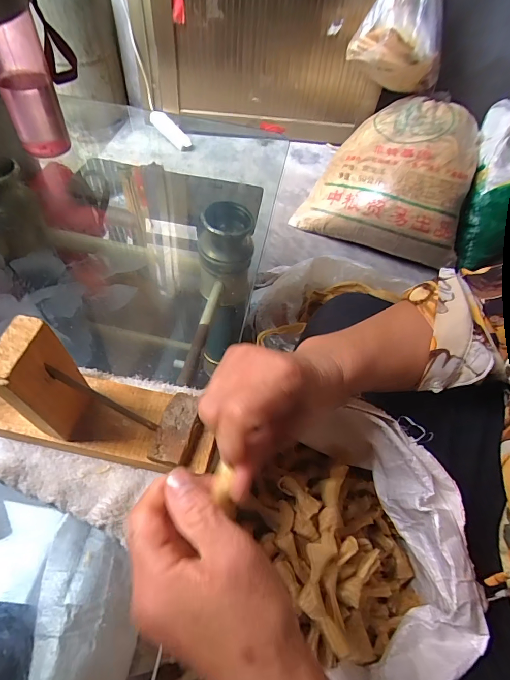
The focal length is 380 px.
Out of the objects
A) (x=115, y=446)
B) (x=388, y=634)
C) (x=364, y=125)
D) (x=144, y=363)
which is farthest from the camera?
(x=364, y=125)

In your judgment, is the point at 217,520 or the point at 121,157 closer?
the point at 217,520

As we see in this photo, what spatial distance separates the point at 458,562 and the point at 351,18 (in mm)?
1646

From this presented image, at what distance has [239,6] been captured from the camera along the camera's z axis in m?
1.270

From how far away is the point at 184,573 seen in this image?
182 millimetres

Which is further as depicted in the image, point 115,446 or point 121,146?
point 121,146

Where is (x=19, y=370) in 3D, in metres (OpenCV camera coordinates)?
(-0.134, 0.017, 0.215)

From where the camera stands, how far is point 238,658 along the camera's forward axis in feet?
0.552

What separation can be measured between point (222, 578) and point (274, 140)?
1.586 meters

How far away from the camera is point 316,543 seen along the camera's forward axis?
375 millimetres

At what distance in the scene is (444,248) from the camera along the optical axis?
1.116 m

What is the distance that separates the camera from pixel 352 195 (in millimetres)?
1119

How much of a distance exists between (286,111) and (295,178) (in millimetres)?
347

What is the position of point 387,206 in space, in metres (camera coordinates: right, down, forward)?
(0.375, -0.378, 1.069)

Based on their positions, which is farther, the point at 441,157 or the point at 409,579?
the point at 441,157

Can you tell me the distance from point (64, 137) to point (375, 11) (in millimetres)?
1112

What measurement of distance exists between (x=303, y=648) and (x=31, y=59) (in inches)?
25.84

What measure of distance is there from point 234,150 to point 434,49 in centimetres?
73.2

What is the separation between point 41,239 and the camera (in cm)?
58.2

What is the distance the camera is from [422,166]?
3.591ft

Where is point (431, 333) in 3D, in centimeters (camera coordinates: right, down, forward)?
(15.7, -0.6, 33.7)

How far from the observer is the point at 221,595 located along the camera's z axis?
172mm

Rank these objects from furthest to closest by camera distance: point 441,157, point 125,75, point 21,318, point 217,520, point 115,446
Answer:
point 125,75, point 441,157, point 115,446, point 21,318, point 217,520
